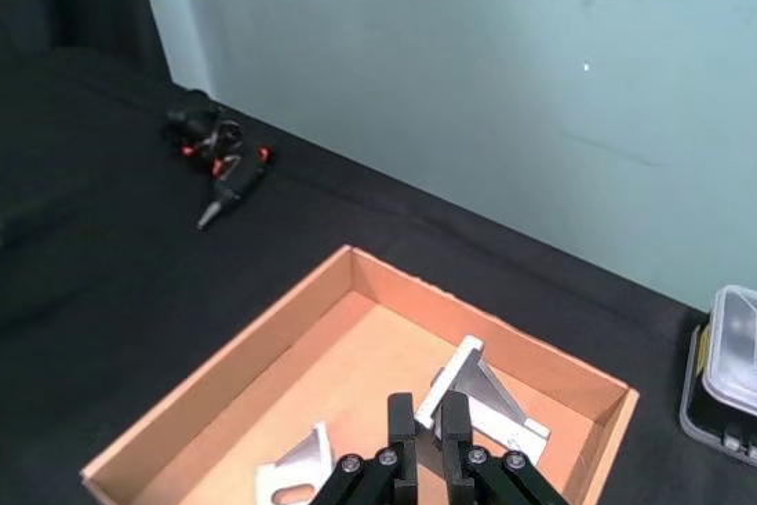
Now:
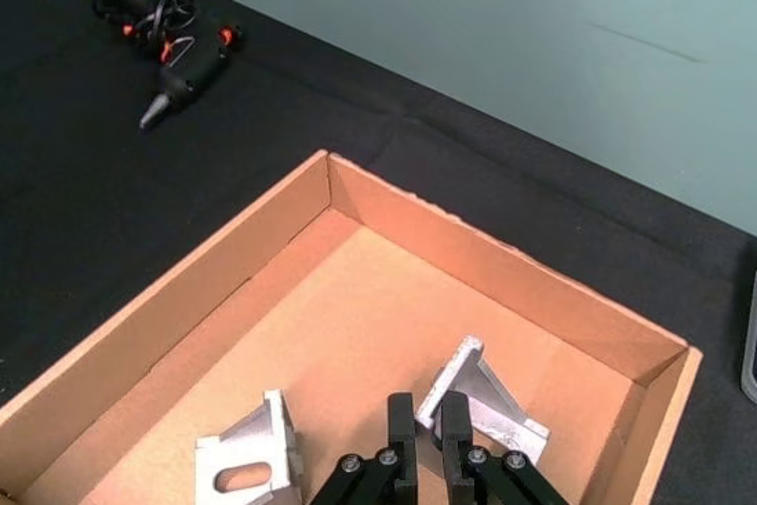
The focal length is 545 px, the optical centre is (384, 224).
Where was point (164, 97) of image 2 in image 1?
[217, 203]
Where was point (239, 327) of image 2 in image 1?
[284, 384]
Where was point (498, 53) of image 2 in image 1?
[487, 156]
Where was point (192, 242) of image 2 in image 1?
[243, 318]
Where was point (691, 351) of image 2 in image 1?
[630, 391]
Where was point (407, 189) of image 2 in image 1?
[413, 274]
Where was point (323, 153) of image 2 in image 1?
[347, 248]
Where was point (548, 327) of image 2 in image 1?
[525, 381]
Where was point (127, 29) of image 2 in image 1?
[187, 150]
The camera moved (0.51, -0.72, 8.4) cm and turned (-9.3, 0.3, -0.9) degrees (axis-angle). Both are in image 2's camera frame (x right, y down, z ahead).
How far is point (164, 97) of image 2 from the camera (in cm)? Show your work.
Same point in image 1: (217, 203)
Lens distortion: small
Without the rotation = (217, 203) rotated by (9.3, -0.3, 0.9) degrees = (212, 110)
Disparity in x = 212 − 164 = 48 px
Pixels from centre = 212 − 384 = -172 px
Depth = (focal length × move right − pixels from centre × move ahead) / disparity = (545 × 0.51 − (-172) × 8.4) / 48 = (277.95 − (-1444.8)) / 48 = 1722.75 / 48 = 35.9 cm
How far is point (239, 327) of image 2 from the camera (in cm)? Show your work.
Same point in image 1: (284, 384)
Lens distortion: small
Without the rotation = (284, 384) rotated by (9.3, -0.3, 0.9) degrees = (283, 290)
Disparity in x = 283 − 239 = 44 px
Pixels from centre = 283 − 384 = -101 px
Depth = (focal length × move right − pixels from centre × move ahead) / disparity = (545 × 0.51 − (-101) × 8.4) / 44 = (277.95 − (-848.4)) / 44 = 1126.35 / 44 = 25.6 cm
